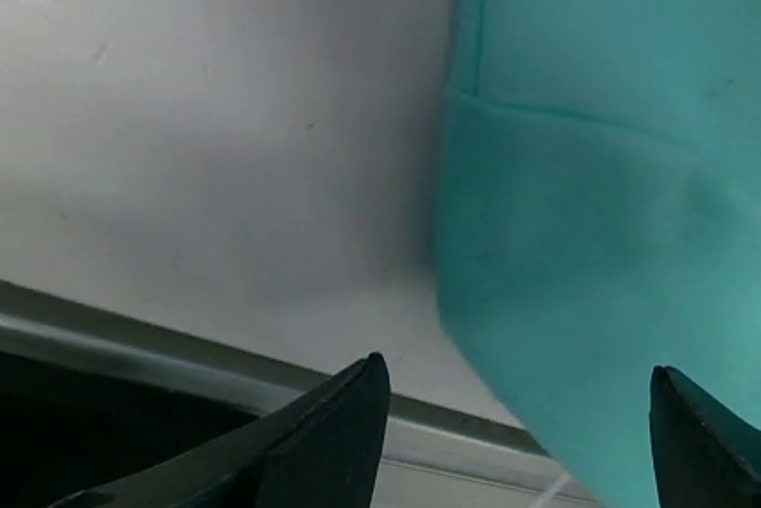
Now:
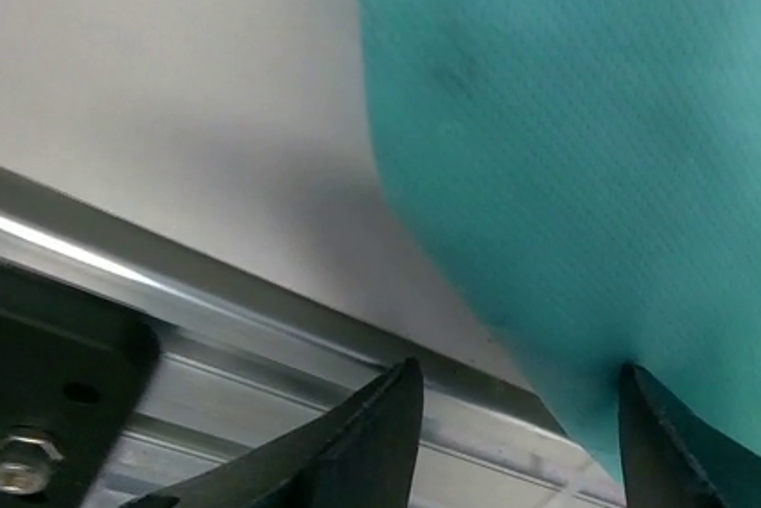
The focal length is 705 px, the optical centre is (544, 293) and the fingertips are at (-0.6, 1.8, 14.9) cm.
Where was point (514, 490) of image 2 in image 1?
[500, 498]
